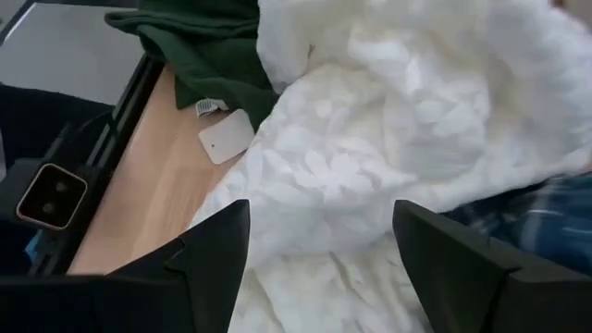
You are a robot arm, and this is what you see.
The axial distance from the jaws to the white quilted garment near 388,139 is 4.6 centimeters.
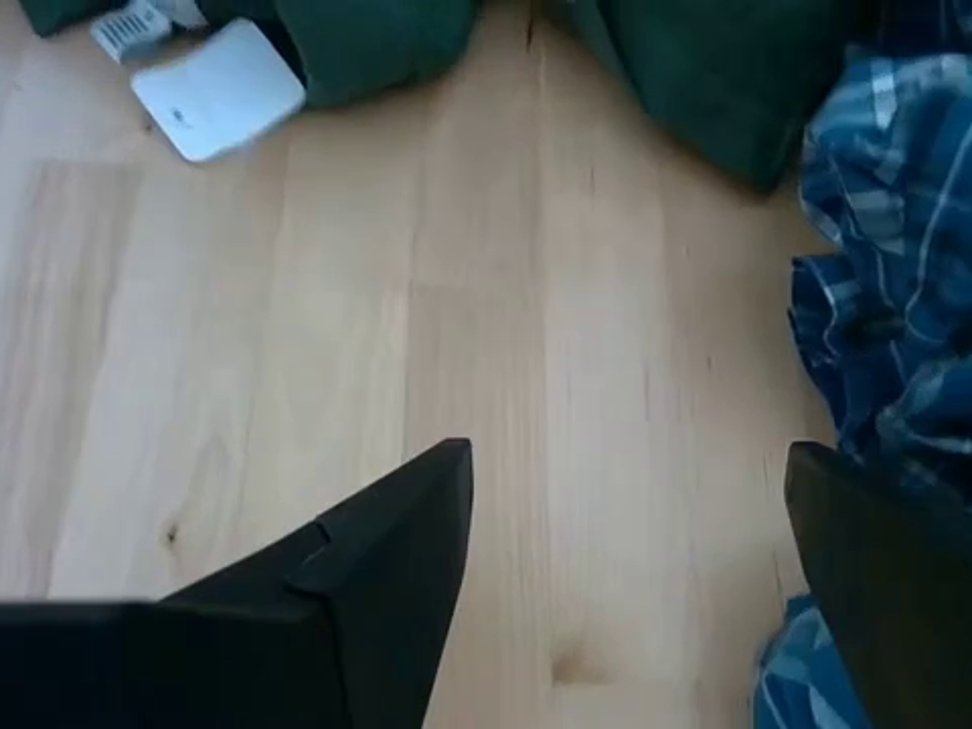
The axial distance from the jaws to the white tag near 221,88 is 16.2 centimeters.
